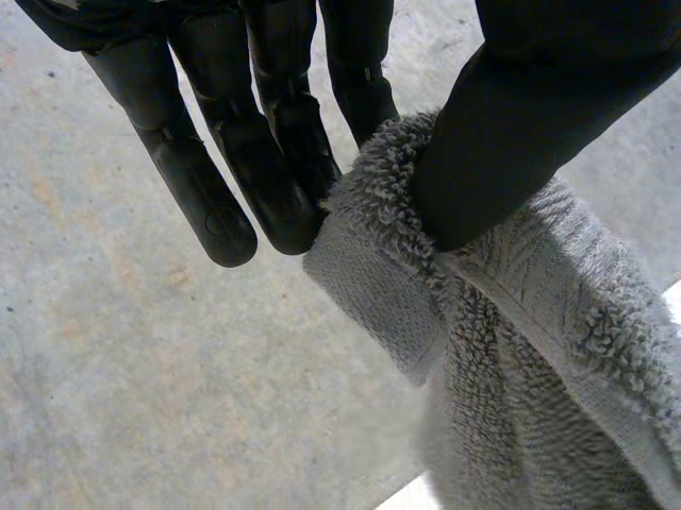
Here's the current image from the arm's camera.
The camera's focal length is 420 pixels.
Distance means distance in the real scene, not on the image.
distance from the point at (227, 303) to the point at (159, 312) is roughly 8.9 cm
The distance of the point at (300, 268) from the point at (175, 300) is about 17.6 cm.
The vector from the point at (89, 492) to the point at (93, 443) has a length of 5.7 cm.
The camera sees the point at (159, 312) at a depth of 55.4 cm.
In camera coordinates, the point at (300, 268) has a depth of 60.5 cm.
From the viewpoint of this photo, the point at (175, 300) is 56.1 cm away.
